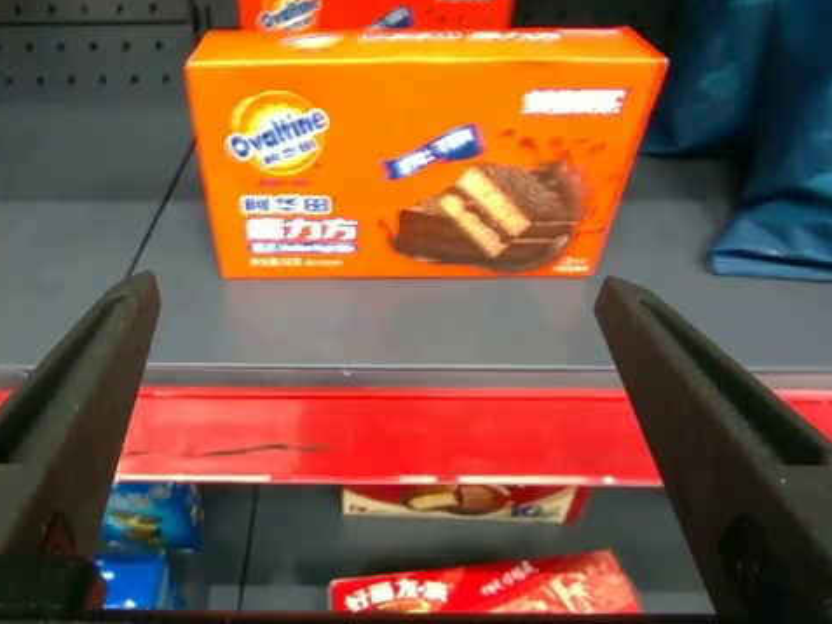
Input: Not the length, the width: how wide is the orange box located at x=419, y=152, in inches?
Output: 4.3 inches.
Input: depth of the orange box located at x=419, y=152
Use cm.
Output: 24.2 centimeters.
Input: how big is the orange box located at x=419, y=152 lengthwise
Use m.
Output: 0.186 meters.
